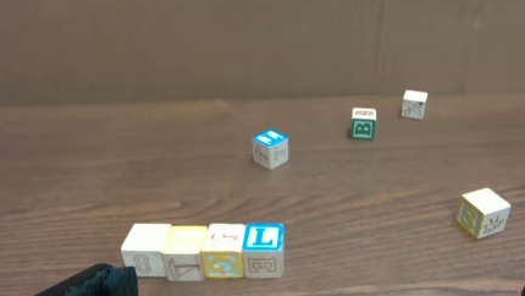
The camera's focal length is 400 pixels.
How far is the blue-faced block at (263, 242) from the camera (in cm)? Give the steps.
Physical size ≈ 4.1 cm
Edges: (263, 223), (263, 277)
Size in pixels = 277 − 223 = 54 px
Distance from the camera = focal length × physical size / size in pixels = 400 × 4.1 / 54 = 30.4 cm
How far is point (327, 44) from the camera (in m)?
0.58
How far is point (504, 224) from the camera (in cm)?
35.0
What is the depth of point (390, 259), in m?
0.33
